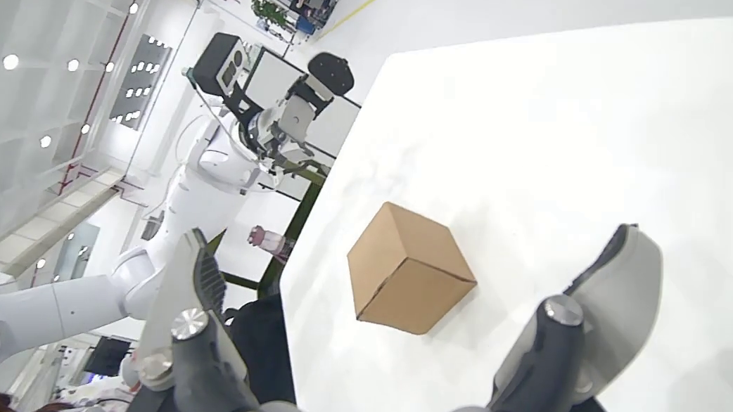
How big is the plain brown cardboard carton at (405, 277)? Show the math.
Real span ≈ 12.0 cm
Opposite edges: (374, 322), (443, 225)
Span in pixels = sqrt((443 - 374)^2 + (322 - 225)^2) = 119 px
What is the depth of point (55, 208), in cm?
497.3
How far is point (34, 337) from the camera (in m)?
0.443
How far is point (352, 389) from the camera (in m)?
0.408
